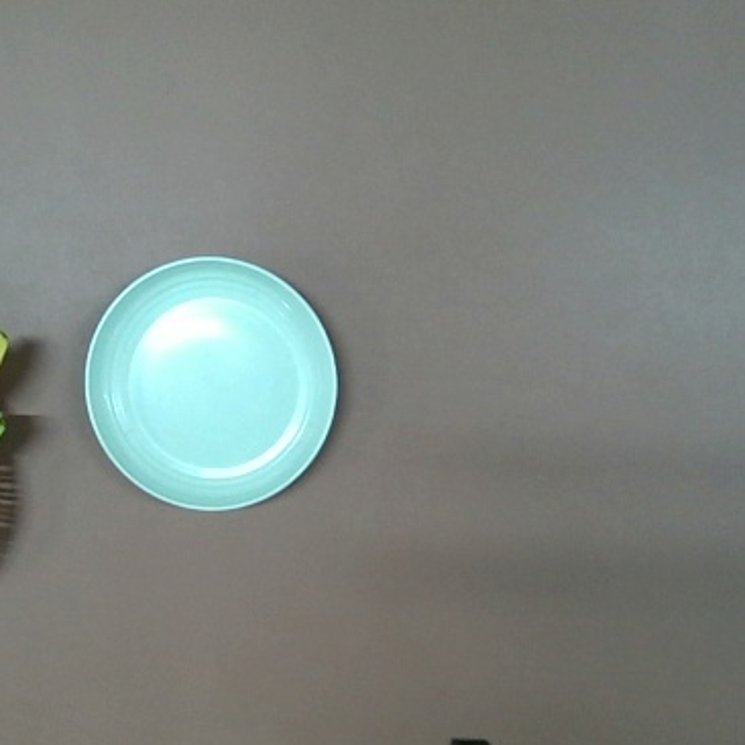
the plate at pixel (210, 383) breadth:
19.9cm
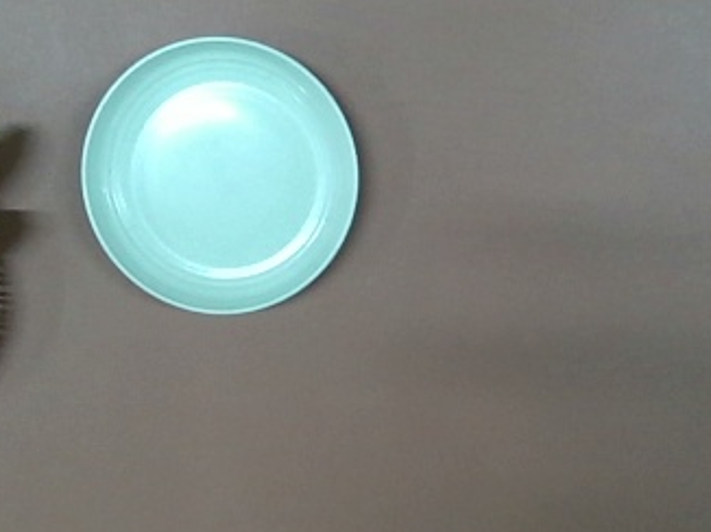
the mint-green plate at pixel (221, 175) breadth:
19.9cm
